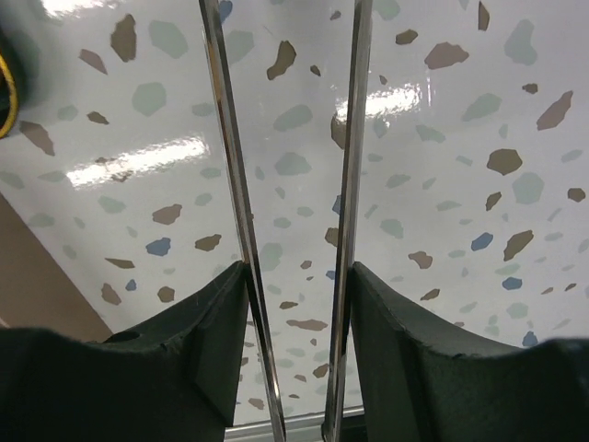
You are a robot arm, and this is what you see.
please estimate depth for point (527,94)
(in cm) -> Roughly 18.9 cm
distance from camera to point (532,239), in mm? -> Roughly 242 mm
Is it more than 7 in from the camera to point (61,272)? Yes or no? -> Yes
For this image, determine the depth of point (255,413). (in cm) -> Roughly 34.5 cm
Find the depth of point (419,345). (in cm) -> Roughly 6.6 cm
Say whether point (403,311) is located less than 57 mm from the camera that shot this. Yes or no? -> No
